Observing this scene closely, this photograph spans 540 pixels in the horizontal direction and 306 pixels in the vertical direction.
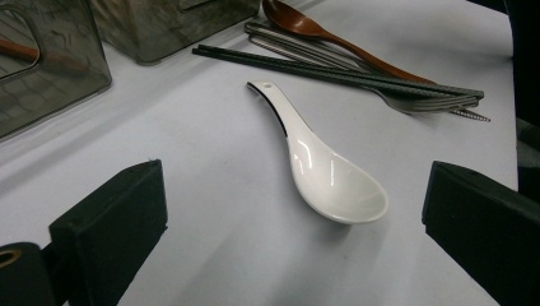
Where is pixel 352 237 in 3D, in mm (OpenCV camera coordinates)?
(43, 44, 144)

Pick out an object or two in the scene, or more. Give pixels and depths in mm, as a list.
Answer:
- white spoon (325,166): 157 mm

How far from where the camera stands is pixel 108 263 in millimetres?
60

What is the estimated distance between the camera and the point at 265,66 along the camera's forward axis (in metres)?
0.228

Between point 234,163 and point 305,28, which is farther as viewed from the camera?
point 305,28

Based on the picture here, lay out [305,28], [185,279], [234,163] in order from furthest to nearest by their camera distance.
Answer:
[305,28], [234,163], [185,279]

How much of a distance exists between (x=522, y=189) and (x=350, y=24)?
0.229 metres

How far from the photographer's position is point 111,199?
0.203ft

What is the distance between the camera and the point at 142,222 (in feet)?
0.234

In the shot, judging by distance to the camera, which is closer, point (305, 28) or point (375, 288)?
point (375, 288)

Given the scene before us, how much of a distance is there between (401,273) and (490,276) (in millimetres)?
75

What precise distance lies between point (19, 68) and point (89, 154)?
0.052 metres

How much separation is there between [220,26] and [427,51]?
0.738 feet

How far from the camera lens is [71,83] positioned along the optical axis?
6.39 inches

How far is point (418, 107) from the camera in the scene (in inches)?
8.60

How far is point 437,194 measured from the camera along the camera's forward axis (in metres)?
0.082

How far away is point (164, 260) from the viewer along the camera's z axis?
0.401 ft

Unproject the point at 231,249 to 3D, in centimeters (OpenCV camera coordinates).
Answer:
(-1.8, 4.5, 13.0)
